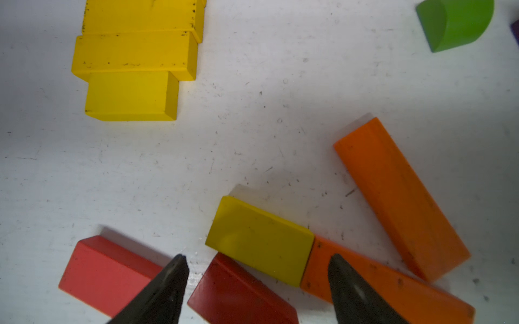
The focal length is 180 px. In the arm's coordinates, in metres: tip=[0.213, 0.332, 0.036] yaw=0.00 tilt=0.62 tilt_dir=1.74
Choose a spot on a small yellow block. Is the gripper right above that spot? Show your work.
Small yellow block: at (258, 241)
Where the gripper would land: (261, 254)
Error right in the picture ≈ -0.001 m
Error up in the picture ≈ 0.007 m
Picture right, in the arm's axes = (cos(yaw), sin(yaw)) = (cos(0.00), sin(0.00)) = (1.000, 0.000)
Picture up, in the arm's axes = (-sin(yaw), cos(yaw)) = (0.000, 1.000)
Move = error right × picture right + error up × picture up = -0.001 × (1.000, 0.000) + 0.007 × (0.000, 1.000) = (-0.001, 0.007) m
Target = tip + move = (0.213, 0.332) + (-0.001, 0.007) = (0.212, 0.339) m
Length of the move = √((-0.001)² + 0.007²) = 0.007 m
Lined up (within 0.02 m)? 0.007 < 0.02, so yes
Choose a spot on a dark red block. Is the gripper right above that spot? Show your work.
Dark red block: at (238, 291)
Where the gripper would land: (261, 254)
Error right in the picture ≈ -0.013 m
Error up in the picture ≈ -0.019 m
Picture right, in the arm's axes = (cos(yaw), sin(yaw)) = (cos(0.00), sin(0.00)) = (1.000, 0.000)
Picture up, in the arm's axes = (-sin(yaw), cos(yaw)) = (0.000, 1.000)
Move = error right × picture right + error up × picture up = -0.013 × (1.000, 0.000) + (-0.019) × (0.000, 1.000) = (-0.013, -0.019) m
Target = tip + move = (0.213, 0.332) + (-0.013, -0.019) = (0.200, 0.313) m
Length of the move = √((-0.013)² + (-0.019)²) = 0.023 m
Lined up (within 0.02 m)? 0.023 ≥ 0.02, so no
